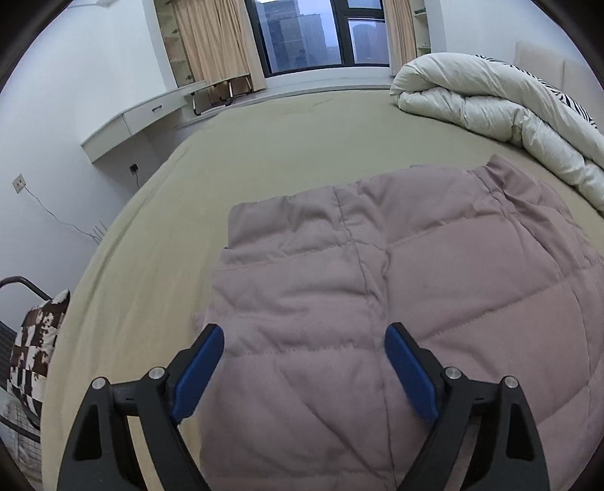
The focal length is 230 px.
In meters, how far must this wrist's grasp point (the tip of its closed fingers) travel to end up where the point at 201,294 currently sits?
0.14

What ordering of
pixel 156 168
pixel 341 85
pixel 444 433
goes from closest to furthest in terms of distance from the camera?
pixel 444 433 → pixel 341 85 → pixel 156 168

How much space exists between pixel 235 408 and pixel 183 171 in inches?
22.31

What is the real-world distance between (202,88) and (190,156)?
5.271ft

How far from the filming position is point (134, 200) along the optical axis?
0.46m

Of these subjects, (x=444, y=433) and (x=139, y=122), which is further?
(x=139, y=122)

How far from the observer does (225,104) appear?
1.61 metres

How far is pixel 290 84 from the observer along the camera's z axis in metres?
2.04

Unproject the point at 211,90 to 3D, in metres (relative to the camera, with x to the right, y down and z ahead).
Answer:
(-1.009, -1.887, 1.910)

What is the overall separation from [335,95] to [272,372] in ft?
3.84

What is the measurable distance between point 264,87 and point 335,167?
2.46m

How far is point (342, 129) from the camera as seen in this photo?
1.694 ft

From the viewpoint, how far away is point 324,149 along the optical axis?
43.3 cm

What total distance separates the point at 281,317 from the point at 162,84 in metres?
2.27

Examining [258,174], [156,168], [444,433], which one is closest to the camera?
[444,433]

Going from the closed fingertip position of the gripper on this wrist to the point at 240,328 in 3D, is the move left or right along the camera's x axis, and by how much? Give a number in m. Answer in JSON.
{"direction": "left", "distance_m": 0.036}

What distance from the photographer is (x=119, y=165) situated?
132.3 cm

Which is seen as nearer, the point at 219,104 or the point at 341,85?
the point at 341,85

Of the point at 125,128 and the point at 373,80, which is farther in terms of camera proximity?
the point at 373,80

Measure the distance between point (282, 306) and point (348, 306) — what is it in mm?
39

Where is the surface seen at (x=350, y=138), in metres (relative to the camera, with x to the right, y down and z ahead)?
(0.110, -0.278, 0.467)

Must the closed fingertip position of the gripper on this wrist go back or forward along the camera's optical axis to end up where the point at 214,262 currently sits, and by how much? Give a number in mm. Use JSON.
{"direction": "forward", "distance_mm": 123}

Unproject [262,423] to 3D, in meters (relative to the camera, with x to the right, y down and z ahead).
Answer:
(-0.019, 0.081, 0.092)

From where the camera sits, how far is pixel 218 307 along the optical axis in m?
0.15

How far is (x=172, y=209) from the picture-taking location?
1.204 ft

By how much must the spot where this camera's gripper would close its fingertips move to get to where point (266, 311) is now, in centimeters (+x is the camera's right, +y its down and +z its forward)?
(-2.1, -0.4, 0.5)

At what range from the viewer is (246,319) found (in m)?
0.13
